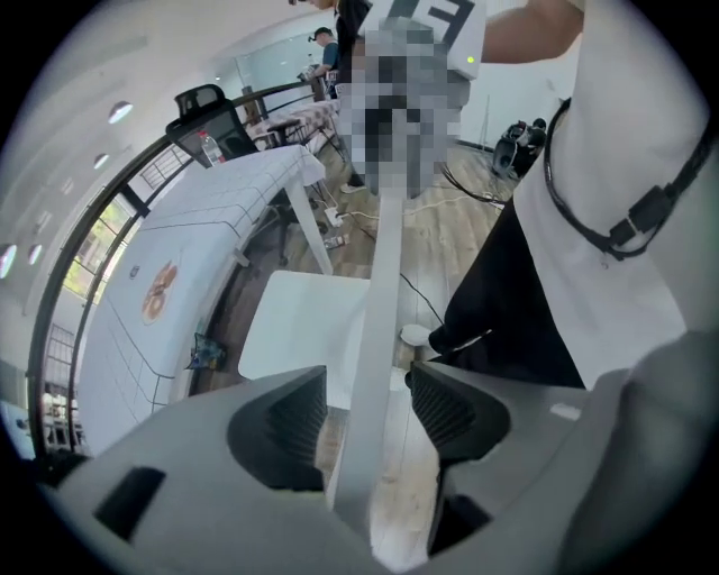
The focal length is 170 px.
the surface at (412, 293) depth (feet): 3.3
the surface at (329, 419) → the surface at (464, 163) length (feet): 10.1
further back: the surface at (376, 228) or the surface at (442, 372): surface at (376, 228)
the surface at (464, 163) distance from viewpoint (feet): 6.1
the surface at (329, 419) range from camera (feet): 2.3
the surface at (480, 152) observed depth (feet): 7.1
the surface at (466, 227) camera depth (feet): 4.1
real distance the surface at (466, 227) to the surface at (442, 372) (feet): 5.1
